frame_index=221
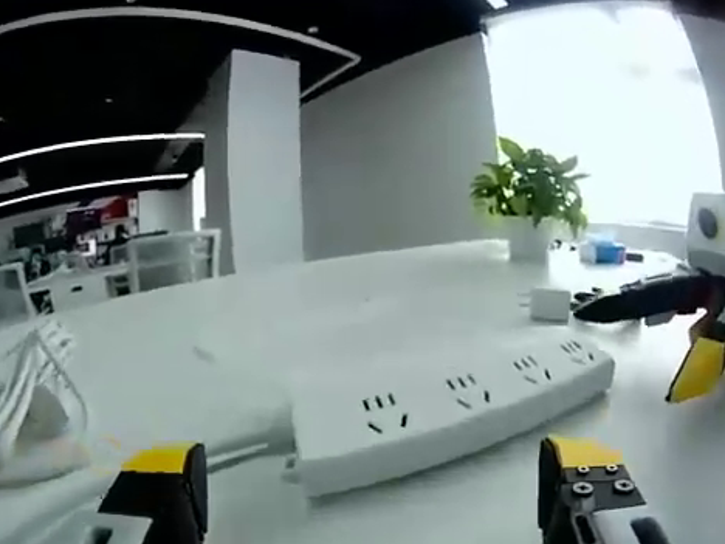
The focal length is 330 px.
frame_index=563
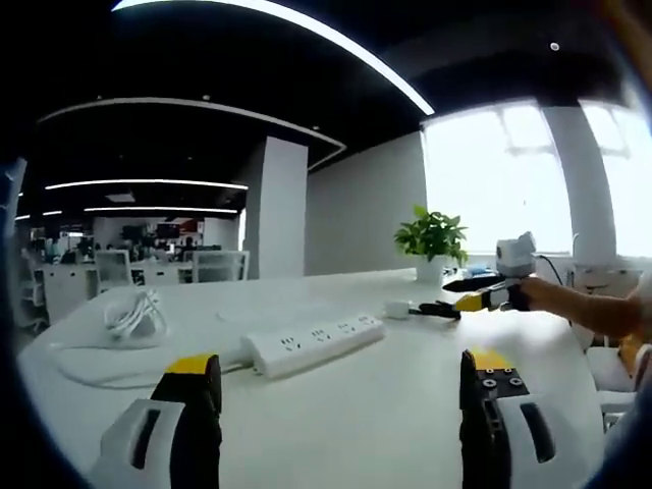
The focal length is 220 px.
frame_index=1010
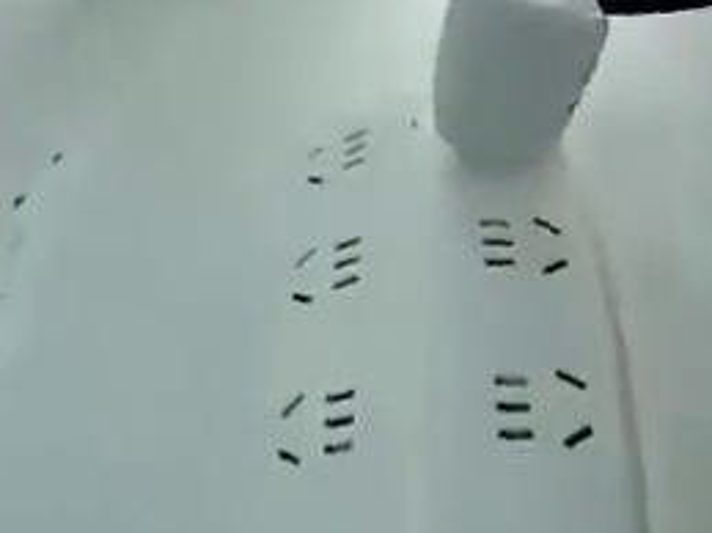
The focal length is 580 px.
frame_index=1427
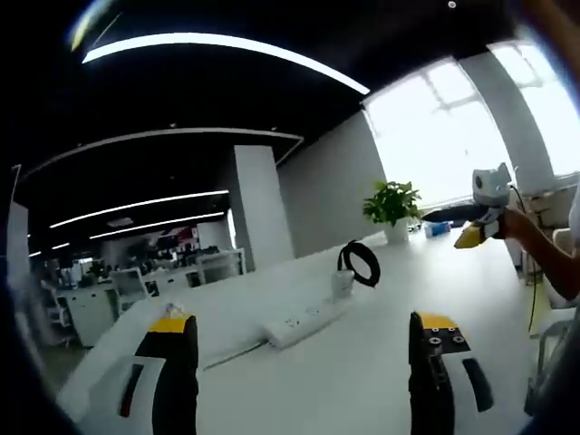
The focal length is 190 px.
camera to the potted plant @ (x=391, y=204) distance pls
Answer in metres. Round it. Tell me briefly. Depth: 0.9 metres.
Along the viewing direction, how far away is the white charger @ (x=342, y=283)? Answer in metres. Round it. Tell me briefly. Looks like 0.4 metres.
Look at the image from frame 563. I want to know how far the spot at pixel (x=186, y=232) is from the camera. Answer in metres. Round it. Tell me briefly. Approximately 4.1 metres.
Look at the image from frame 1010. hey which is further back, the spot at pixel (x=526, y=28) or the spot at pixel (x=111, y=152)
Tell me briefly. the spot at pixel (x=111, y=152)
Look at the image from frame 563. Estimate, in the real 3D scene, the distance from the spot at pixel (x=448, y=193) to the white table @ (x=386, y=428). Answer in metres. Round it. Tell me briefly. Around 2.5 metres.
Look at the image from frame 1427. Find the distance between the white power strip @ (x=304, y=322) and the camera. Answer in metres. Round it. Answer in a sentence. The camera is 0.3 metres from the white power strip @ (x=304, y=322).
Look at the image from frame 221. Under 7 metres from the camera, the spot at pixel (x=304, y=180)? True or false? true
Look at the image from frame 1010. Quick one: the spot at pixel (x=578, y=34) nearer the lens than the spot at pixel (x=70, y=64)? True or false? true
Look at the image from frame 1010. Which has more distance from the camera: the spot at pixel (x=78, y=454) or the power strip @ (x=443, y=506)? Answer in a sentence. The spot at pixel (x=78, y=454) is more distant.
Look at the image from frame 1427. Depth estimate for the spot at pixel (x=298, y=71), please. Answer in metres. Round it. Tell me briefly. Somewhere near 1.7 metres.
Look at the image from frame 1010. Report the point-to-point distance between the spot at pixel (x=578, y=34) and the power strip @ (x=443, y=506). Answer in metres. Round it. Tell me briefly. Estimated: 0.1 metres.
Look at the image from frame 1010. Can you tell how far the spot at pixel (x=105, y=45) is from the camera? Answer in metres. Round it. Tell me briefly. Close to 0.4 metres.
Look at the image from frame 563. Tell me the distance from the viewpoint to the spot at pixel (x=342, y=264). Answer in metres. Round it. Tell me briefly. About 3.2 metres from the camera.
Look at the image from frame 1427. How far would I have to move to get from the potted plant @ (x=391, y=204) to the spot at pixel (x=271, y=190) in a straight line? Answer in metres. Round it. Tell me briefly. 2.6 metres or so.
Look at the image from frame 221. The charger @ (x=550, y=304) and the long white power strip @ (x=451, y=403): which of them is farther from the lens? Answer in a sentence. The more distant is the charger.
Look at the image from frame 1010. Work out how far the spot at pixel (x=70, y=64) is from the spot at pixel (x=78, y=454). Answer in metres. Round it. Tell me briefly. About 0.3 metres, straight-line.
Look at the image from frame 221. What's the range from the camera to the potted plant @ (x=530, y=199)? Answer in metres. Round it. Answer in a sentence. It's about 0.8 metres away.
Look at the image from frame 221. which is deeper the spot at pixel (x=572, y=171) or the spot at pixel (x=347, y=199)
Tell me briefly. the spot at pixel (x=347, y=199)
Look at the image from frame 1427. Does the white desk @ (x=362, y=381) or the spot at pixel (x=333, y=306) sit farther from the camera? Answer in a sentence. The spot at pixel (x=333, y=306) is more distant.
